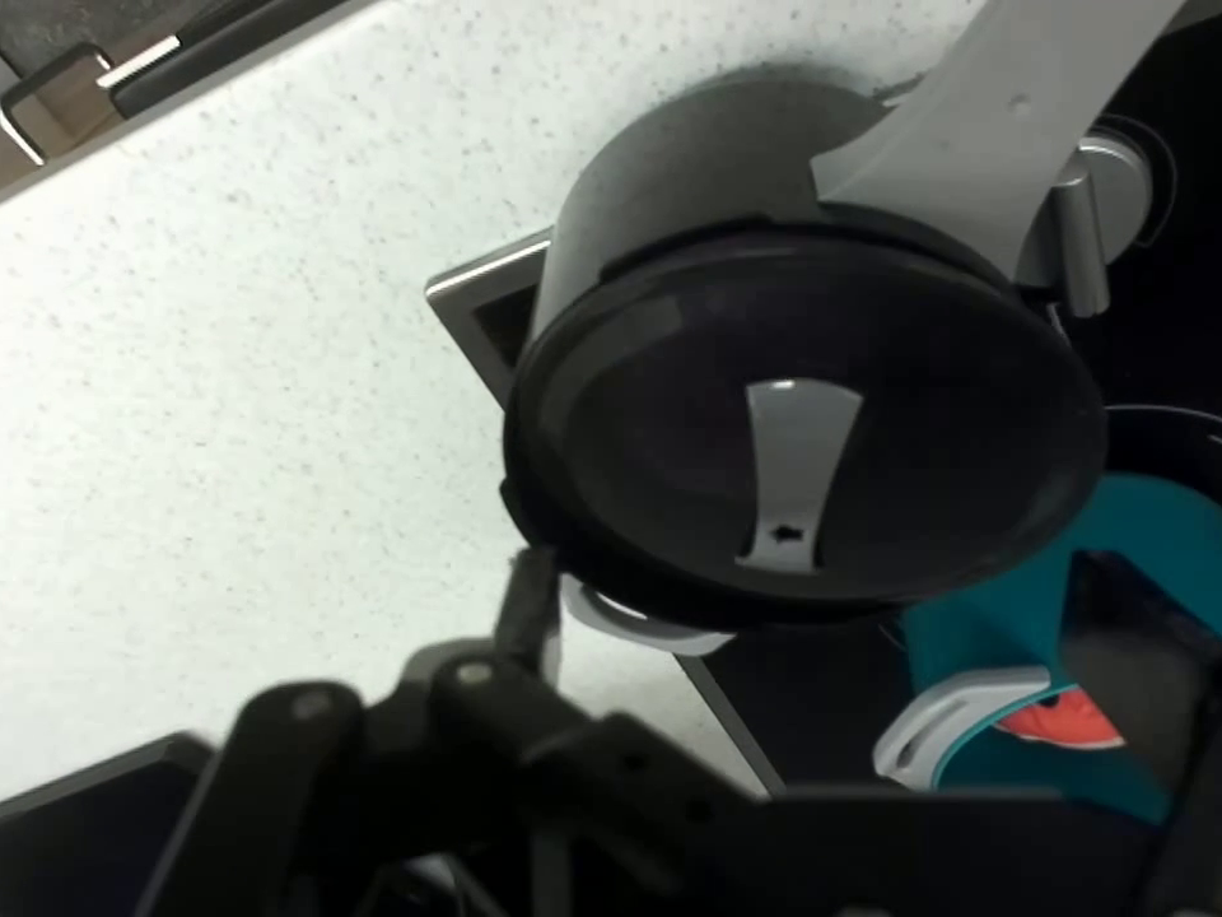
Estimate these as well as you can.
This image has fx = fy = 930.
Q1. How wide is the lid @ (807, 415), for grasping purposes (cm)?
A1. About 11.0 cm across.

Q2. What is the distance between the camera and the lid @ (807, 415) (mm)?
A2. Its depth is about 162 mm.

